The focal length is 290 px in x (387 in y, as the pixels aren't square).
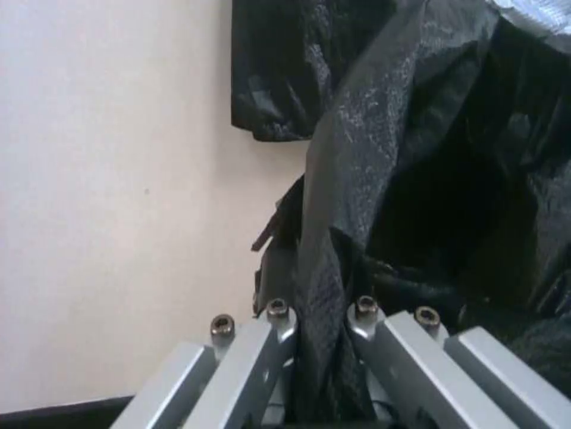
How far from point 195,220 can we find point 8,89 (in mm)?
233

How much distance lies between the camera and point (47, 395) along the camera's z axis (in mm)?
446

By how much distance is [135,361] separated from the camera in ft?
1.546

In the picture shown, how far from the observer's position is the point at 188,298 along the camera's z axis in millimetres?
463

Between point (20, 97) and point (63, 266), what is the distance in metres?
0.172

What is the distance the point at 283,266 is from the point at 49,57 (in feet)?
1.157

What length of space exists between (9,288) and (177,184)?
0.816ft

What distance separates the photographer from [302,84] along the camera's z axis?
345 mm

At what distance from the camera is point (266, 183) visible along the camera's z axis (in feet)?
1.431

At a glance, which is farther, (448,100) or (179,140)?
(179,140)

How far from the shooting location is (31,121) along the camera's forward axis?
0.328m

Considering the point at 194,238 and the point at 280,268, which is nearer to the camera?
the point at 280,268

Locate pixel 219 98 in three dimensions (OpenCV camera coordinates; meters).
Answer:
(-0.088, -0.121, 0.378)

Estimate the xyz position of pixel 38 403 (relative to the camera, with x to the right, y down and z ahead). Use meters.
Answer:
(-0.388, 0.214, 0.446)

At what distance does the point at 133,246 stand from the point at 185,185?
0.103m

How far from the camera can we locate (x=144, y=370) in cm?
48.0

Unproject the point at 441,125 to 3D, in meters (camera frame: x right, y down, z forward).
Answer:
(0.070, -0.032, 0.129)

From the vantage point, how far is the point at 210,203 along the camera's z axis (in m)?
0.426

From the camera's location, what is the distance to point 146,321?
45.6 centimetres

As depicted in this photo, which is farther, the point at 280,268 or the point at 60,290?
the point at 60,290

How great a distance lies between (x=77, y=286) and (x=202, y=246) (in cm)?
18.0
